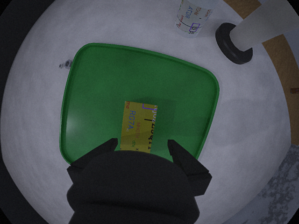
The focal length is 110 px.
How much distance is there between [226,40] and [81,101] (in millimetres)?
274

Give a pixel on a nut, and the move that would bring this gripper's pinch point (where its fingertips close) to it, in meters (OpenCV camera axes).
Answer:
(67, 64), offset (-0.150, -0.133, 0.015)

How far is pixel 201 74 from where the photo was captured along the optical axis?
0.154m

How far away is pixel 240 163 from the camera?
168 millimetres

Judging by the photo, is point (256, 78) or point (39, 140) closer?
point (256, 78)

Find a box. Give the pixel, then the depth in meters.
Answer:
(137,126), 0.140 meters

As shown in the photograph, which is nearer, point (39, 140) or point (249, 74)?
point (249, 74)

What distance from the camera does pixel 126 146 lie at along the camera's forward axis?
0.143 meters

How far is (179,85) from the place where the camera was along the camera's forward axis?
0.516ft

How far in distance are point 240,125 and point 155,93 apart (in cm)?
17.5

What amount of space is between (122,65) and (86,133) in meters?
0.129

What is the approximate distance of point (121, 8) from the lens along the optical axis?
0.489ft

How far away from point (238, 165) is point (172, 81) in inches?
9.06

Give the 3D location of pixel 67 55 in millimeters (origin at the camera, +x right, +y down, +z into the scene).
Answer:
(-166, -116, 161)

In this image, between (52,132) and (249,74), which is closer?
(249,74)

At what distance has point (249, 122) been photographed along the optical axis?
16.0cm

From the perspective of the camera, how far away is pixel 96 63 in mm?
158

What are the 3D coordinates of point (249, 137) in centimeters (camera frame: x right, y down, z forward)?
(21.4, 5.4, 16.3)

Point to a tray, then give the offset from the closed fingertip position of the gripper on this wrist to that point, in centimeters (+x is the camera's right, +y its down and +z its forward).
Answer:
[137,82], offset (-0.7, -8.4, 1.5)

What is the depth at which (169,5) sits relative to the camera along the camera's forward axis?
0.146 m
